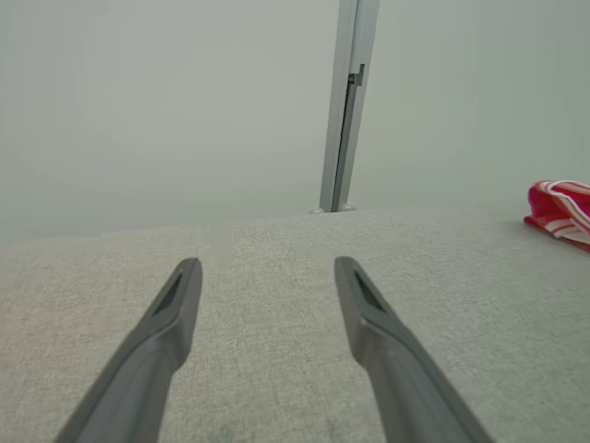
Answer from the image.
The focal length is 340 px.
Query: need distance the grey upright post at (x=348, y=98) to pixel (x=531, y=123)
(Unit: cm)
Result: 43.8 cm
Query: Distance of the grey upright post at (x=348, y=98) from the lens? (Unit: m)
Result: 0.613 m
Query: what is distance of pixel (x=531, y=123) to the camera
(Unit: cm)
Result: 74.7 cm
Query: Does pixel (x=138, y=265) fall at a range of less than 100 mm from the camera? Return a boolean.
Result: false
